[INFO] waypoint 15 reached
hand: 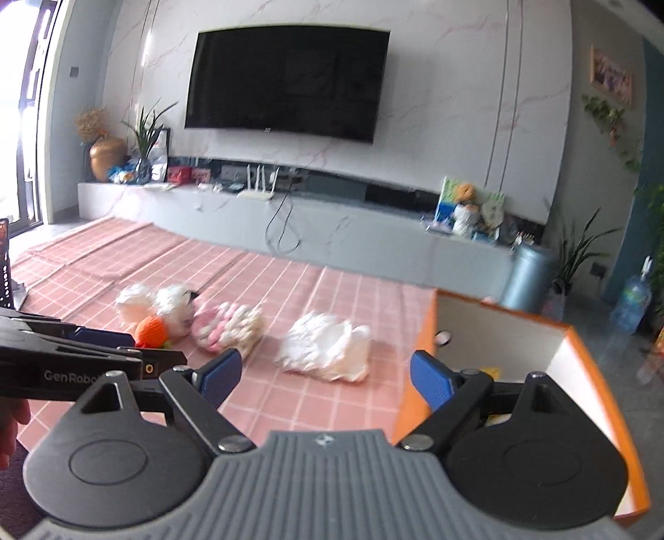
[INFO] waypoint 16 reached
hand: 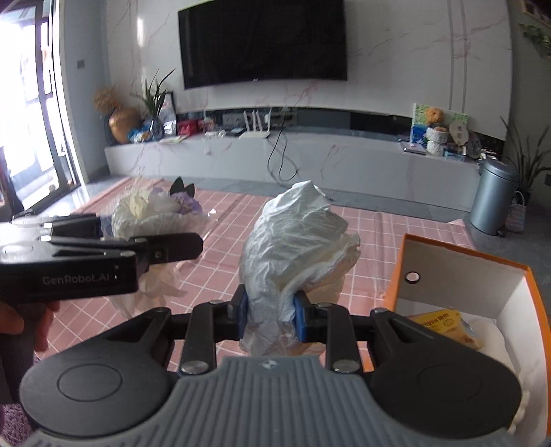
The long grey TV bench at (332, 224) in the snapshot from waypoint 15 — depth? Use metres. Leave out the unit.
1.62

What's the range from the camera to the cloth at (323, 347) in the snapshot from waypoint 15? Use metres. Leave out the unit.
0.38

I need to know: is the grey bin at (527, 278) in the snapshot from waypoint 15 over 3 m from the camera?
no

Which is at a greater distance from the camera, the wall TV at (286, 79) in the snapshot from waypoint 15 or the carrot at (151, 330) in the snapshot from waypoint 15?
wall TV

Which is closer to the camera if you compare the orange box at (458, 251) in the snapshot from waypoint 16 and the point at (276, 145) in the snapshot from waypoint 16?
orange box at (458, 251) in the snapshot from waypoint 16

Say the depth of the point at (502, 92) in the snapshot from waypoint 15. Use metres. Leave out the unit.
1.35

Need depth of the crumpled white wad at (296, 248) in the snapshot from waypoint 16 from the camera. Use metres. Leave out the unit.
0.13

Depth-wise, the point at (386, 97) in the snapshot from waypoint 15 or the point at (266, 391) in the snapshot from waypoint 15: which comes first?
point at (266, 391) in the snapshot from waypoint 15

